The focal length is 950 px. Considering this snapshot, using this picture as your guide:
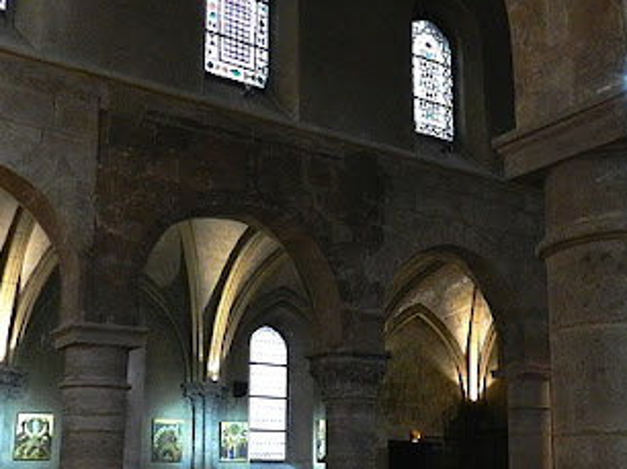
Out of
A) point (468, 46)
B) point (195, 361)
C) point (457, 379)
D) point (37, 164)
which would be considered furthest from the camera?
point (457, 379)

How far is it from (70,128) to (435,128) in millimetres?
5814

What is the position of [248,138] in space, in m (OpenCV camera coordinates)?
(-0.81, -1.23, 12.57)

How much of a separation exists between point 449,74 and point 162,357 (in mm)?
8224

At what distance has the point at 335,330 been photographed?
40.8ft

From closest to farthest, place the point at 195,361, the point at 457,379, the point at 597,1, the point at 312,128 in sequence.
1. the point at 597,1
2. the point at 312,128
3. the point at 195,361
4. the point at 457,379

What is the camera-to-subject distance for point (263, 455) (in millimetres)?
20046

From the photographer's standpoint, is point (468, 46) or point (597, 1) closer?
point (597, 1)

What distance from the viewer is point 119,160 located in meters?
11.5

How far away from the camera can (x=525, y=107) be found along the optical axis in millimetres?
4941

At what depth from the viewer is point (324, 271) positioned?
12624 mm

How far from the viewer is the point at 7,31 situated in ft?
37.9

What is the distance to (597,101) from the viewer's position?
4453 mm

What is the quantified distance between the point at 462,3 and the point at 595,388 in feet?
39.7

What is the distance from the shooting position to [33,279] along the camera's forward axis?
17.0 metres

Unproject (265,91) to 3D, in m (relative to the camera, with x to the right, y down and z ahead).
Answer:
(-0.63, -1.96, 13.42)

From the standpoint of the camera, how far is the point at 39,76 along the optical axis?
11.3 metres

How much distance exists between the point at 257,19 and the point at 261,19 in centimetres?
7

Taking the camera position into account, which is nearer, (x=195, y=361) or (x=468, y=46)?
(x=468, y=46)

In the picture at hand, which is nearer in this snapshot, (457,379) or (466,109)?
(466,109)

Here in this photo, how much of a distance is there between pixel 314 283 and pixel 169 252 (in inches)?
260

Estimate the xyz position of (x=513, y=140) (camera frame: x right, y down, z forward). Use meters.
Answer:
(1.03, -0.49, 4.87)

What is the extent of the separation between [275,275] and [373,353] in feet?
25.7
